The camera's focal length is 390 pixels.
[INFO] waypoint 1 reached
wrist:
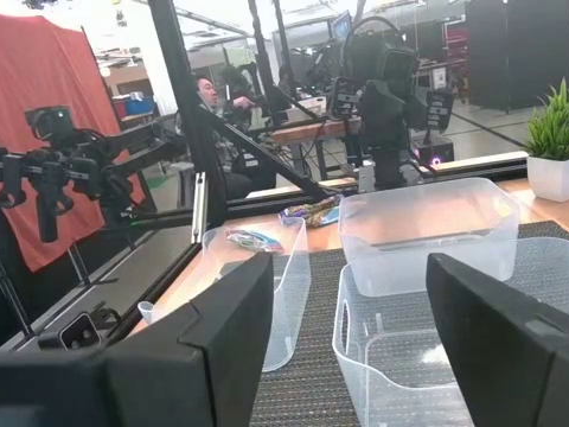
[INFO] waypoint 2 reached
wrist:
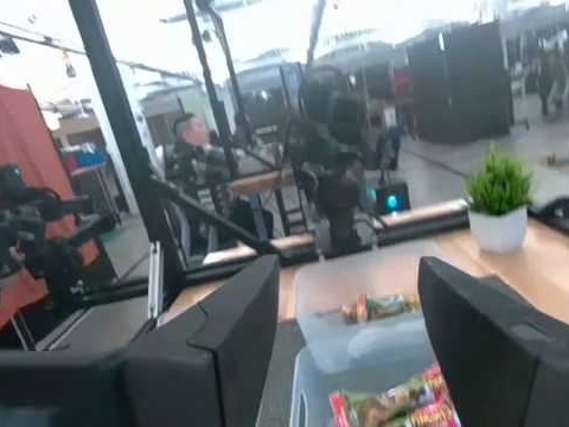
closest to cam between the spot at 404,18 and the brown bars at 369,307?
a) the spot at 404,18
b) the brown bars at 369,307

b)

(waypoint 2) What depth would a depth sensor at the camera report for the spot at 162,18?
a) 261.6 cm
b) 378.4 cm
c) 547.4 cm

b)

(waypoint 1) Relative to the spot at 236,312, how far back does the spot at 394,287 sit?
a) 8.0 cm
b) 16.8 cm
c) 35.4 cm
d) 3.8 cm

c)

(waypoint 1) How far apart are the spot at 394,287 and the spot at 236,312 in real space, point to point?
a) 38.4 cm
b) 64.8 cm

a)

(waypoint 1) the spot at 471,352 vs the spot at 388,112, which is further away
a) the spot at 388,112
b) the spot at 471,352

a)

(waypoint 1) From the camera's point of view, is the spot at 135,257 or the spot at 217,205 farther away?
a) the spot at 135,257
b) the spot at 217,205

a)

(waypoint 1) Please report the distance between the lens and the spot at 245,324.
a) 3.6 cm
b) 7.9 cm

b)

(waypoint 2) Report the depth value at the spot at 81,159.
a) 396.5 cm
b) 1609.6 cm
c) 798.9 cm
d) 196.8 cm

a)

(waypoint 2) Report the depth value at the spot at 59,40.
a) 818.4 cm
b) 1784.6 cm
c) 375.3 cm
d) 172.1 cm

c)

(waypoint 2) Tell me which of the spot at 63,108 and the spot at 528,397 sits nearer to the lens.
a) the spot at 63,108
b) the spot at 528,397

b)

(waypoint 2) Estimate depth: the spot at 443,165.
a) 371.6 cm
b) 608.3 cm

a)

